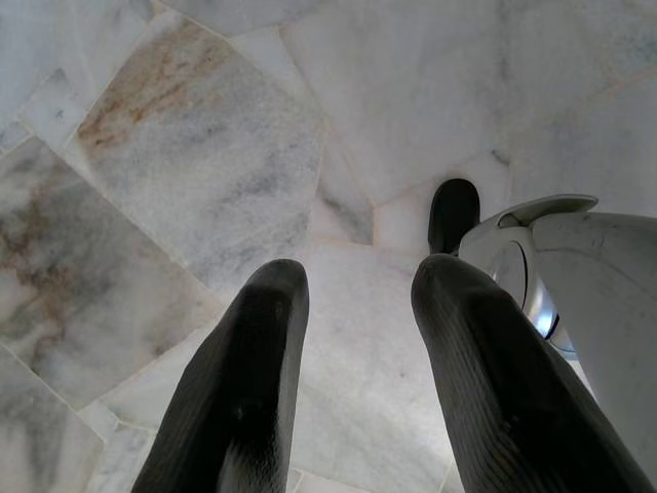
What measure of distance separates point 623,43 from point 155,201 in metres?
0.769

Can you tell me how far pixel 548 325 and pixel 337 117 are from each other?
0.483 meters

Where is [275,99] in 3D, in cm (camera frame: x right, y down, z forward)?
(-8.8, -22.9, 65.5)

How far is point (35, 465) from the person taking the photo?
2.422ft

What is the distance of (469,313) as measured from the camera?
7.3 centimetres

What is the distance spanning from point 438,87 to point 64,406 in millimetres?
824

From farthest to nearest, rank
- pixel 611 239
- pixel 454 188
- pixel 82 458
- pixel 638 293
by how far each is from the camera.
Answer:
pixel 82 458 > pixel 454 188 > pixel 611 239 > pixel 638 293

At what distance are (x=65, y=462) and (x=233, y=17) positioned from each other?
81.0cm

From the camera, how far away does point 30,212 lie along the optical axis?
0.707 metres

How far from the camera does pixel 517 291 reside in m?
0.272

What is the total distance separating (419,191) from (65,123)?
23.25 inches

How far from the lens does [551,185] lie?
0.628 metres

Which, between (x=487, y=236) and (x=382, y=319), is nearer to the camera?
(x=487, y=236)

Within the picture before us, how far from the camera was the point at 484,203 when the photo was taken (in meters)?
0.637

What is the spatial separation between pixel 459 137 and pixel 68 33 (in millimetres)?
651

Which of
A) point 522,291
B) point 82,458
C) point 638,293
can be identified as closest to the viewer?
point 638,293

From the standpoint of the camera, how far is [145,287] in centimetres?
69.8

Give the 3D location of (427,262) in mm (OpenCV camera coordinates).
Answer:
(22, 4, 97)

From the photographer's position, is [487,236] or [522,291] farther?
[487,236]

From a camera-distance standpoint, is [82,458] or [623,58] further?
[82,458]

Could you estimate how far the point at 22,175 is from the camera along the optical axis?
0.702 meters

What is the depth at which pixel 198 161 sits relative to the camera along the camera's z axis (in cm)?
67.4

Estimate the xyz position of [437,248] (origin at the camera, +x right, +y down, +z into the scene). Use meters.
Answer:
(0.160, 0.004, 0.632)
